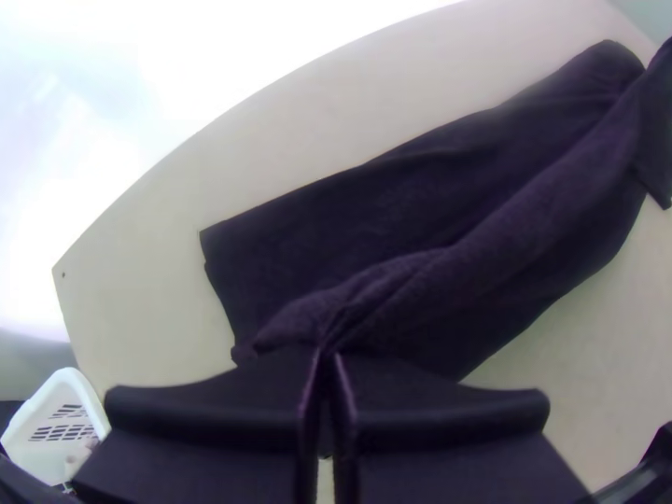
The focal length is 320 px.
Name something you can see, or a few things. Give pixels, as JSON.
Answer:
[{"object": "t-shirt", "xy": [477, 215]}]

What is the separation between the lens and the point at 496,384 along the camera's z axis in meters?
0.225

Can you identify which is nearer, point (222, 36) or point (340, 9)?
point (222, 36)

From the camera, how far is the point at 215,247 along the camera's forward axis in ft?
0.872

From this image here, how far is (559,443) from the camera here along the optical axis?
0.657 ft

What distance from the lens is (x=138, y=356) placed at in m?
0.257

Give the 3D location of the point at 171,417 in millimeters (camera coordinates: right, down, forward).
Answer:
(-23, 23, 37)

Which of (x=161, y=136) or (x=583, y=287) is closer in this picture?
(x=583, y=287)

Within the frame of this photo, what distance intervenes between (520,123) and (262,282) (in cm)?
28.7

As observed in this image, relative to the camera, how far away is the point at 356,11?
412 millimetres

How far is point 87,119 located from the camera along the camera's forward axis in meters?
0.295

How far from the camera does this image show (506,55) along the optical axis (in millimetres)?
314

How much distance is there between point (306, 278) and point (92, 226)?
27.3 cm

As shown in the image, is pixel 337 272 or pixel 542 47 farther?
pixel 542 47

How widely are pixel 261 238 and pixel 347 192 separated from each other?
80 millimetres

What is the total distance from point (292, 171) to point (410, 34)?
0.803 feet

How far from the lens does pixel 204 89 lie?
393mm

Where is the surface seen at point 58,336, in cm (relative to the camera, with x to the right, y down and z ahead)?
(-67.9, 20.5, 54.9)
